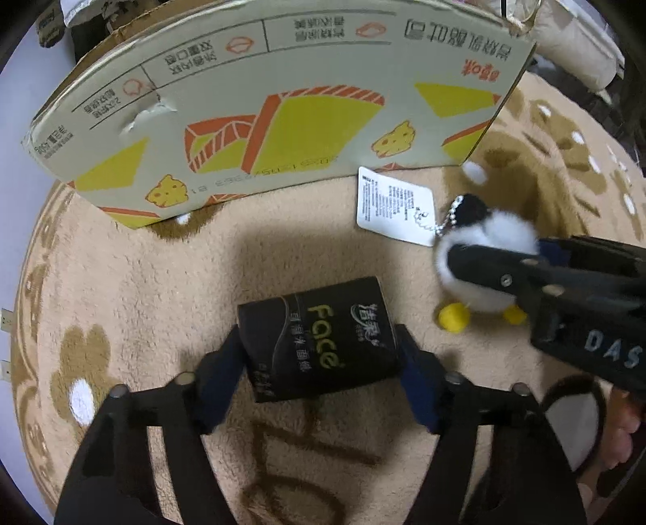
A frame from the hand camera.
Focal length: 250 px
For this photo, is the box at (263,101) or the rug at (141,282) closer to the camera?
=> the box
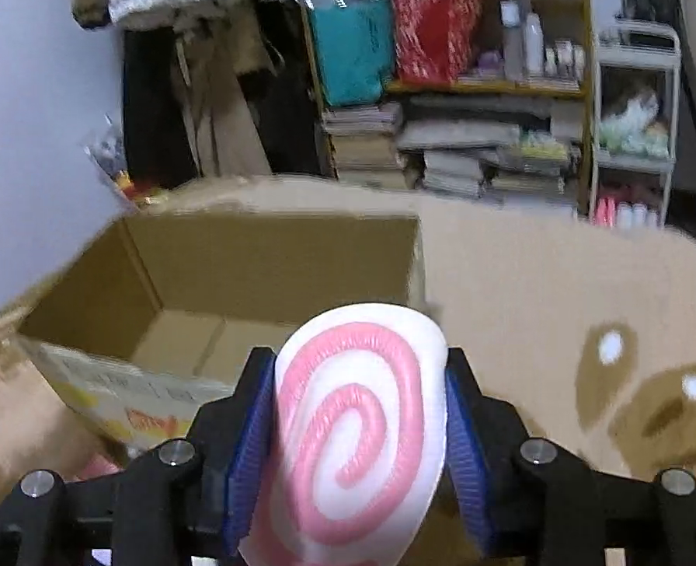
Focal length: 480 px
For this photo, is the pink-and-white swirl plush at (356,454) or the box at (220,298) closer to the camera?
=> the pink-and-white swirl plush
